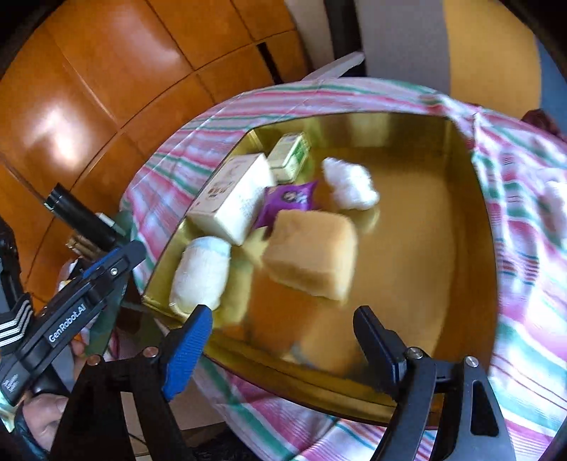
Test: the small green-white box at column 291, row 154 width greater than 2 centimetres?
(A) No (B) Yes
B

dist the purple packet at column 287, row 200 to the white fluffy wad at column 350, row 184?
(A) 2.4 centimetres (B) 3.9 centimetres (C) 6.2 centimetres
C

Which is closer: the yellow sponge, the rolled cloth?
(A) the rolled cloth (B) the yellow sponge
B

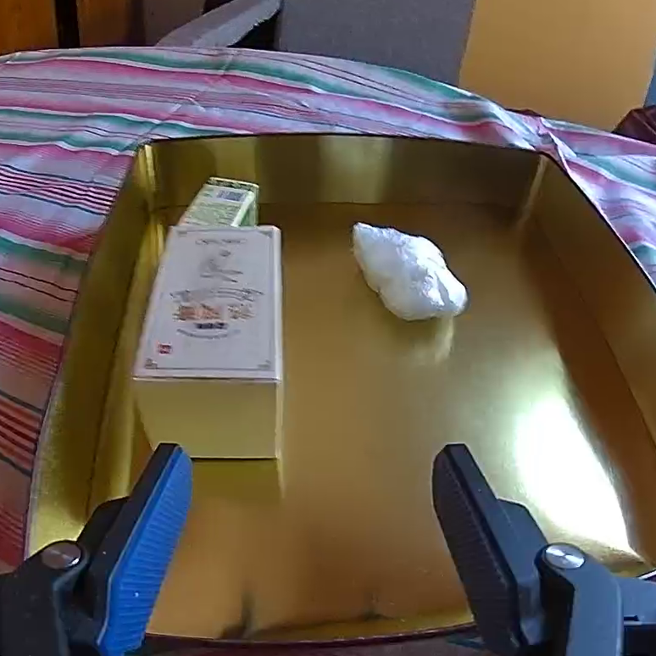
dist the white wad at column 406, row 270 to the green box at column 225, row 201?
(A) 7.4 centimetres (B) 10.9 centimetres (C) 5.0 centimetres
B

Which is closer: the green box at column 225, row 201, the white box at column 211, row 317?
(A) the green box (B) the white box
B

